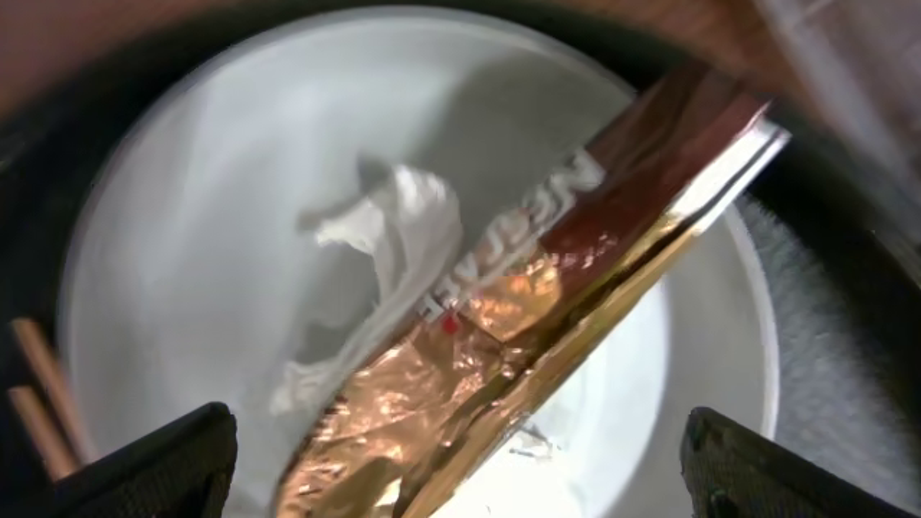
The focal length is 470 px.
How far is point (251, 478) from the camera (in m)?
0.150
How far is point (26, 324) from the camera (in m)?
0.152
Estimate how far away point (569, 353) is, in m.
0.097
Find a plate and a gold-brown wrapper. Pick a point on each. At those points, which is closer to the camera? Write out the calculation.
Plate: pixel (439, 91), depth ≈ 12.6 cm
Gold-brown wrapper: pixel (429, 407), depth ≈ 10.3 cm
Comparison: 10.3 < 12.6
Answer: gold-brown wrapper
